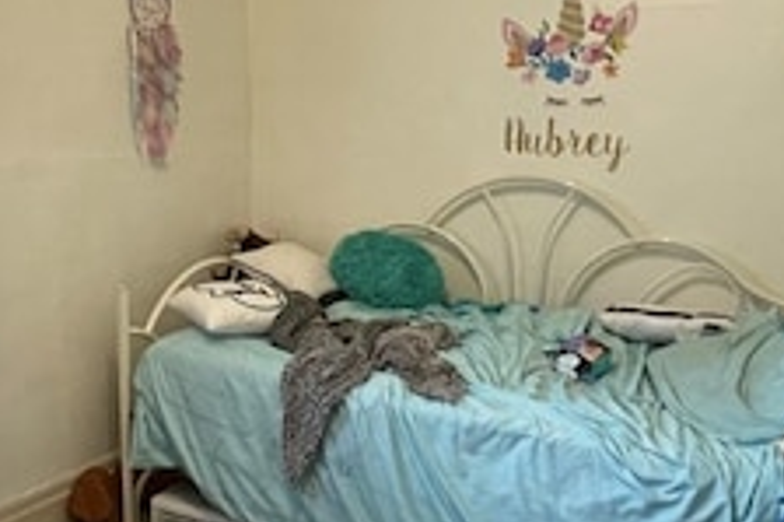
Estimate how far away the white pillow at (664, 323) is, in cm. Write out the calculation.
Edges: (596, 317), (731, 327)
True size ~ 38.1 cm
Size in the image = sqrt((731 - 596)**2 + (327 - 317)**2) = 135 px
Focal length ~ 910 px
Depth = focal length * true size / size in the image = 910 * 38.1 / 135 = 256.8 cm
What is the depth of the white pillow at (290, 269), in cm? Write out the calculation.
Edges: (239, 252), (331, 291)
True size ~ 34.1 cm
Size in the image = sqrt((331 - 239)**2 + (291 - 252)**2) = 100 px
Depth = focal length * true size / size in the image = 910 * 34.1 / 100 = 310.3 cm
